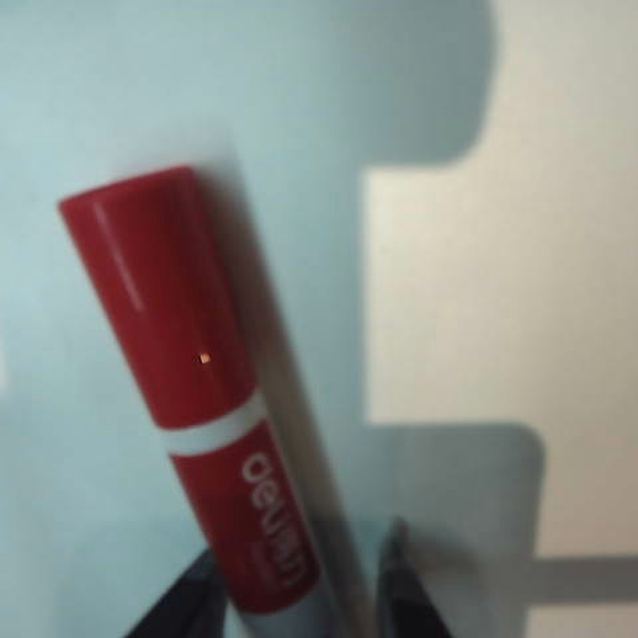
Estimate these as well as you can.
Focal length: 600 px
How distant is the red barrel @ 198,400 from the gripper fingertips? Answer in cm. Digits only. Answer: 3.6
